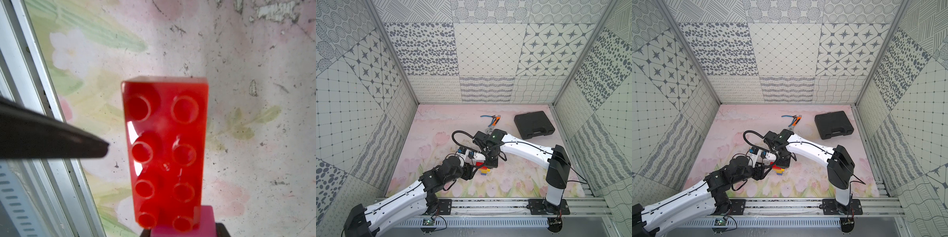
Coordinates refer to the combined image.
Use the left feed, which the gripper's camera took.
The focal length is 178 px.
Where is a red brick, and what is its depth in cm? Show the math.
Location: (166, 149)
Opposite edges: (128, 153), (204, 155)
Size in the image = sqrt((204 - 128)^2 + (155 - 153)^2) = 76 px
True size ≈ 2.9 cm
Distance = focal length * true size / size in the image = 178 * 2.9 / 76 = 6.8 cm
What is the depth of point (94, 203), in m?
0.240
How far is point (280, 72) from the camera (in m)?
0.166
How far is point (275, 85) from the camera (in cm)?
17.0
